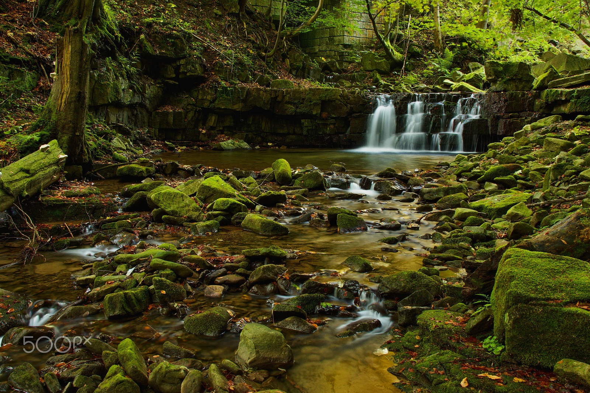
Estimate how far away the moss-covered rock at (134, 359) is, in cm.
257.0
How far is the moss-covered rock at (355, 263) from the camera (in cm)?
453.5
